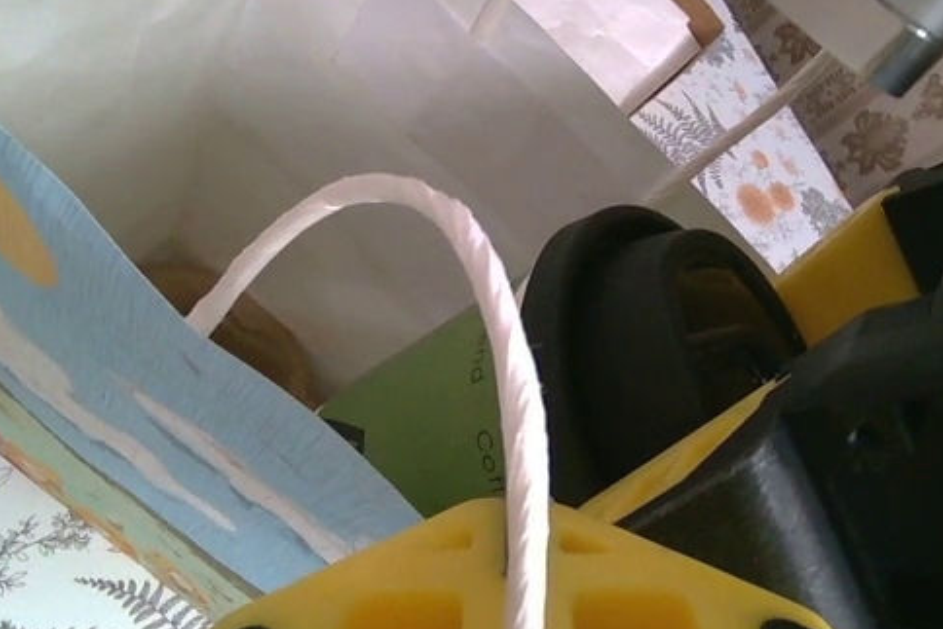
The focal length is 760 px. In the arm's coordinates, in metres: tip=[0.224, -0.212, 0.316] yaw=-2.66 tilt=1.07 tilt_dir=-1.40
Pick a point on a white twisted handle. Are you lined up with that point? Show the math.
White twisted handle: at (497, 302)
Where the gripper would land if lowered straight down: (516, 539)
Gap right in the picture ≈ -0.018 m
Gap up in the picture ≈ 0.015 m
Picture right, in the arm's axes = (cos(yaw), sin(yaw)) = (cos(-2.66), sin(-2.66)) = (-0.886, -0.463)
Picture up, in the arm's axes = (-sin(yaw), cos(yaw)) = (0.463, -0.886)
Move = gap right · picture right + gap up · picture up = -0.018 · (-0.886, -0.463) + 0.015 · (0.463, -0.886) = (0.023, -0.005) m
Target = tip + move = (0.224, -0.212) + (0.023, -0.005) = (0.247, -0.217) m
Distance to move = √(0.023² + (-0.005)²) = 0.024 m
Lined up (within 0.02 m)? 0.024 ≥ 0.02, so no
